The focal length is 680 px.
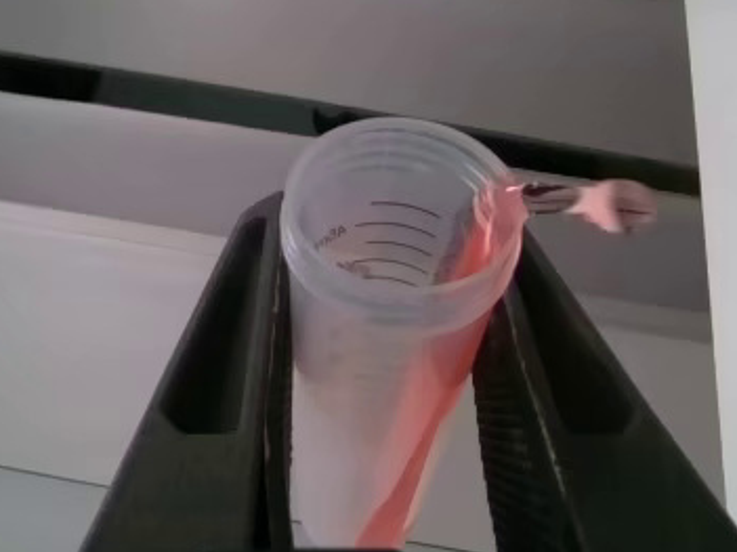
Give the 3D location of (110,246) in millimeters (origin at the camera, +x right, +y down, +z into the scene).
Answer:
(-351, -40, 893)

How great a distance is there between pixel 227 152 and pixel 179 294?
0.307 m

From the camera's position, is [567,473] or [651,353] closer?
[567,473]

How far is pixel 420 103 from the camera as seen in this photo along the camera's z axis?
1.537 meters

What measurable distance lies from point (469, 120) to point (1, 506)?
3.907 ft

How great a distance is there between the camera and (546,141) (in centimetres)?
154.7

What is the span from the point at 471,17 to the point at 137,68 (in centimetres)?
77.3

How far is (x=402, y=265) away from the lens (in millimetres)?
124

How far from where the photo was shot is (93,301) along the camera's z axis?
36.54 inches

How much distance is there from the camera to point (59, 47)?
148.3 cm

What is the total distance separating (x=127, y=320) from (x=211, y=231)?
27.7cm

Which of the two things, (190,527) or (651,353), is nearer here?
(190,527)

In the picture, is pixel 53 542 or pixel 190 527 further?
pixel 53 542

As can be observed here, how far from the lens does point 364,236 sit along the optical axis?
4.65 inches

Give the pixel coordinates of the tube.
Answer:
[393, 290]

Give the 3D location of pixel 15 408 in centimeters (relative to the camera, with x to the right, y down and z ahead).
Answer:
(-54.6, 20.5, 101.3)

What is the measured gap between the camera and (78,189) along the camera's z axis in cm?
114.7

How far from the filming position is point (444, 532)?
102.8 centimetres
